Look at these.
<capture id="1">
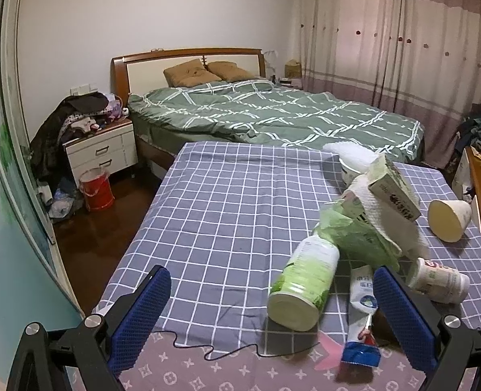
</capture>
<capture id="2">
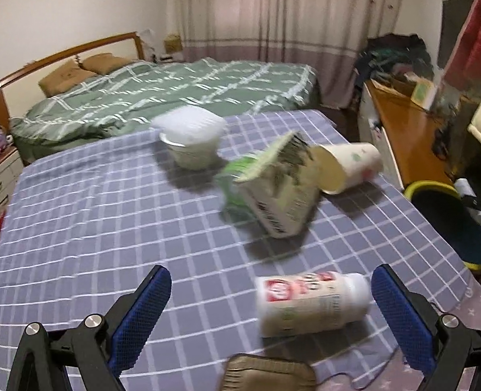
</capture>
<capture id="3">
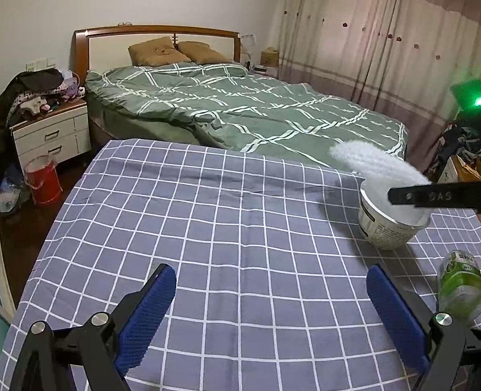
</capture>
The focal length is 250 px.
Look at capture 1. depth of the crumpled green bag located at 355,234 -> 10.2 in
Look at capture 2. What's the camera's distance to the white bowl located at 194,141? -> 12.5 in
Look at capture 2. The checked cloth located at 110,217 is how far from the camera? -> 11.3 in
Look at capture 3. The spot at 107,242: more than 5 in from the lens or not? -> yes
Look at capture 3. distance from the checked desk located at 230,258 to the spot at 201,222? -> 2.1 in
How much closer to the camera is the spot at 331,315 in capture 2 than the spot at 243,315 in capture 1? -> 3.5 in
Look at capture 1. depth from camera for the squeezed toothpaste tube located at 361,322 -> 7.8 in
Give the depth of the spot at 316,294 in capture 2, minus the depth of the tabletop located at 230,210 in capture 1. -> -9.7 in
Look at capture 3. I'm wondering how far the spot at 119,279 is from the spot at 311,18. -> 136.5 in
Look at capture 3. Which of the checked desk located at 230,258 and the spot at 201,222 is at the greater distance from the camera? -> the spot at 201,222
